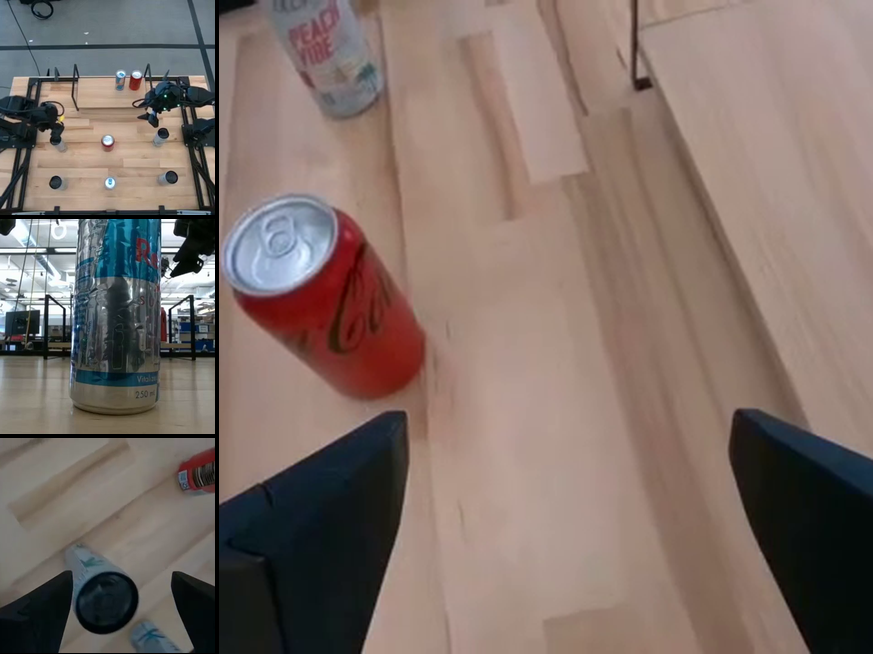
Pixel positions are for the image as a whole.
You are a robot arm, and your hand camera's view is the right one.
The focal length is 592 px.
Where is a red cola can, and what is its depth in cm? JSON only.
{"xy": [315, 289], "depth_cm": 25.3}
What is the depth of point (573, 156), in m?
0.416
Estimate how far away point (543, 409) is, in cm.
33.6
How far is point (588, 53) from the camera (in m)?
0.461
